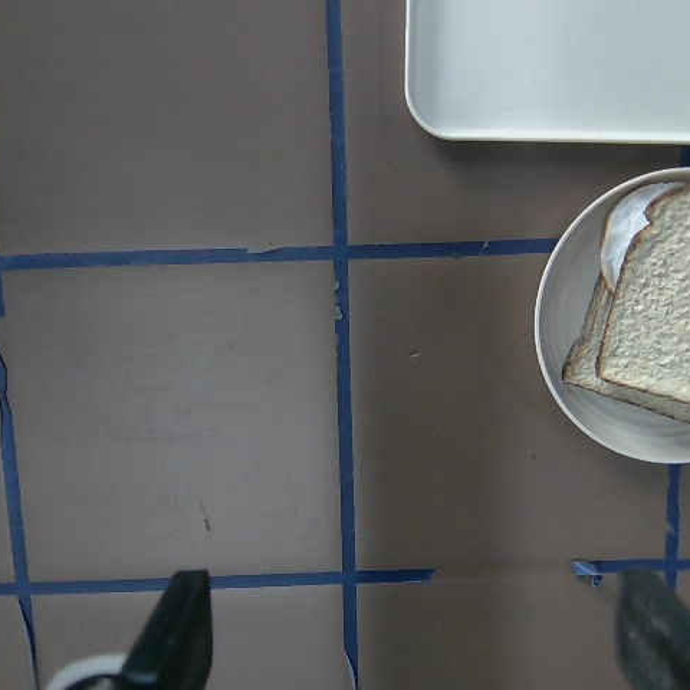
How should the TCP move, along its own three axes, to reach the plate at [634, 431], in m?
right: 0.183; down: 0.038; forward: 0.312

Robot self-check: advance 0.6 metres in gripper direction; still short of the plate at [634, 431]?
No

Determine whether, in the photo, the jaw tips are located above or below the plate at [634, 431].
Below

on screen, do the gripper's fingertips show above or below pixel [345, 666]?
Above

